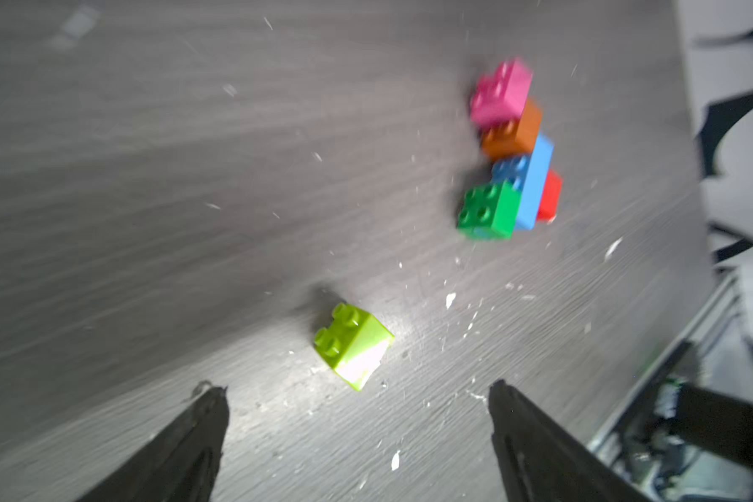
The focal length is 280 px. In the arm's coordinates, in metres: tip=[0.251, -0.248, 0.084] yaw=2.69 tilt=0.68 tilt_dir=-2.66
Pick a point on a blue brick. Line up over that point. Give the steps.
Blue brick: at (523, 171)
Spot straight below the gripper: (302, 348)
Offset right in the picture ≈ 0.152 m
Offset up in the picture ≈ 0.105 m
Picture right, in the arm's axes = (cos(yaw), sin(yaw)) = (cos(2.69), sin(2.69)) = (-0.900, 0.436)
Picture up, in the arm's axes = (-sin(yaw), cos(yaw)) = (-0.436, -0.900)
Move = offset right · picture right + offset up · picture up = 0.152 · (-0.900, 0.436) + 0.105 · (-0.436, -0.900) = (-0.183, -0.028) m
New position = tip + move = (0.251, -0.248) + (-0.183, -0.028) = (0.068, -0.276) m
Length of the move = √((-0.183)² + (-0.028)²) = 0.185 m
Already lined up (within 0.02 m)? 0.185 ≥ 0.02, so no
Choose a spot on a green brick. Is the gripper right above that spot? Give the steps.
Green brick: at (487, 217)
Spot straight below the gripper: (302, 348)
Offset right in the picture ≈ 0.116 m
Offset up in the picture ≈ 0.073 m
Picture right, in the arm's axes = (cos(yaw), sin(yaw)) = (cos(2.69), sin(2.69)) = (-0.900, 0.436)
Picture up, in the arm's axes = (-sin(yaw), cos(yaw)) = (-0.436, -0.900)
Move = offset right · picture right + offset up · picture up = 0.116 · (-0.900, 0.436) + 0.073 · (-0.436, -0.900) = (-0.136, -0.015) m
New position = tip + move = (0.251, -0.248) + (-0.136, -0.015) = (0.115, -0.263) m
Length of the move = √((-0.136)² + (-0.015)²) = 0.137 m
Lined up (within 0.02 m)? 0.137 ≥ 0.02, so no
